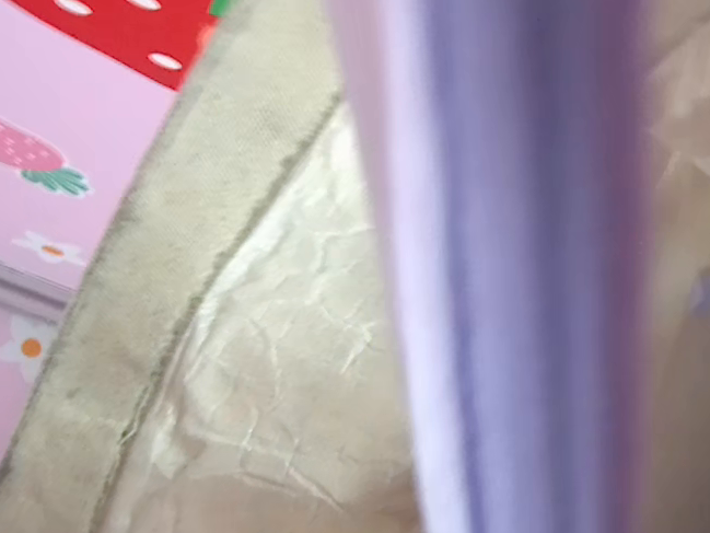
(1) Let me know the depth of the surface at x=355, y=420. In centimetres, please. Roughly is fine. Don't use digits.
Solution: Twenty-five centimetres.
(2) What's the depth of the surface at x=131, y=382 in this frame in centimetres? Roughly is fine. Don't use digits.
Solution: Twenty-three centimetres.
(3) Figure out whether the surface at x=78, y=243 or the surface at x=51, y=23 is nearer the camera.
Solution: The surface at x=51, y=23.
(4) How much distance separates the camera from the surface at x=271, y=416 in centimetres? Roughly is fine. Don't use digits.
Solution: Twenty-four centimetres.
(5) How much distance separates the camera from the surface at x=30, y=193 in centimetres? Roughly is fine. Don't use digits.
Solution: Sixty-four centimetres.
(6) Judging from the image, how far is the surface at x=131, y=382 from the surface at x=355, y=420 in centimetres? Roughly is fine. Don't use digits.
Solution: Seven centimetres.
